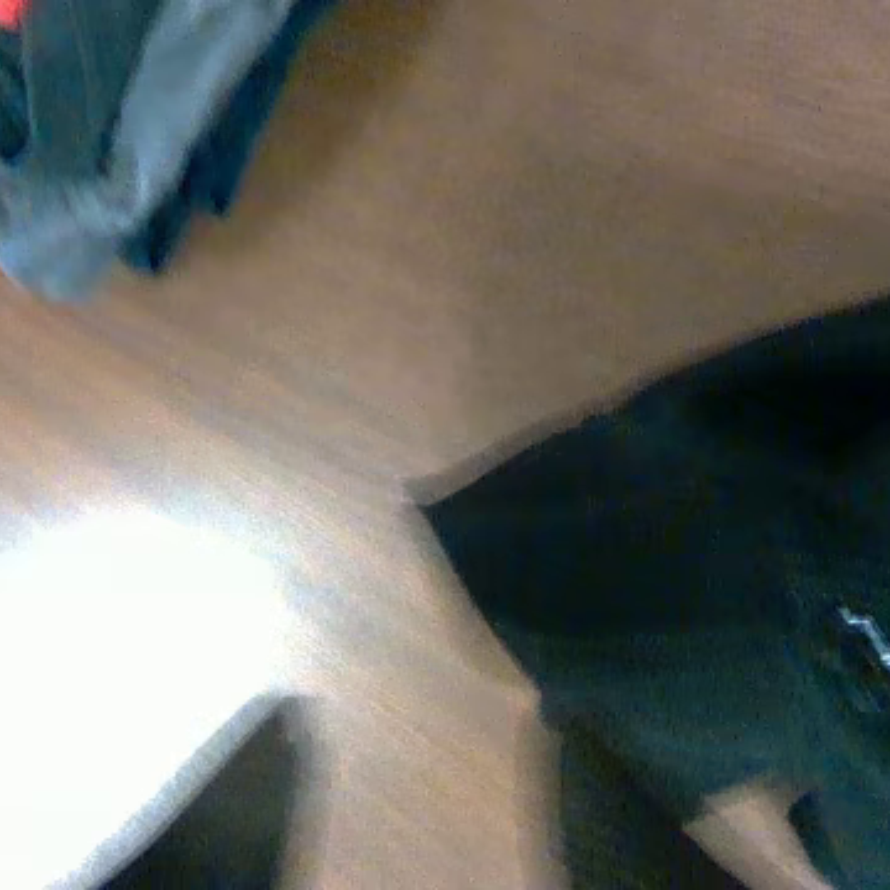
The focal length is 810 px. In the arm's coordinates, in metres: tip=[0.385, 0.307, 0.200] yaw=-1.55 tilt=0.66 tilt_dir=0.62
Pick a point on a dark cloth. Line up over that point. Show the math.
Dark cloth: pixel (831, 577)
Going straight down, the gripper lands at: (660, 595)
Gap right in the picture ≈ 0.053 m
Gap up in the picture ≈ 0.010 m
Picture right, in the arm's axes = (cos(yaw), sin(yaw)) = (cos(-1.55), sin(-1.55)) = (0.021, -1.000)
Picture up, in the arm's axes = (-sin(yaw), cos(yaw)) = (1.000, 0.021)
Move = gap right · picture right + gap up · picture up = 0.053 · (0.021, -1.000) + 0.010 · (1.000, 0.021) = (0.011, -0.053) m
Goal = tip + move = (0.385, 0.307) + (0.011, -0.053) = (0.396, 0.254) m
Distance to move = √(0.011² + (-0.053)²) = 0.054 m
Lined up before the move (within 0.02 m)? 0.054 ≥ 0.02, so no
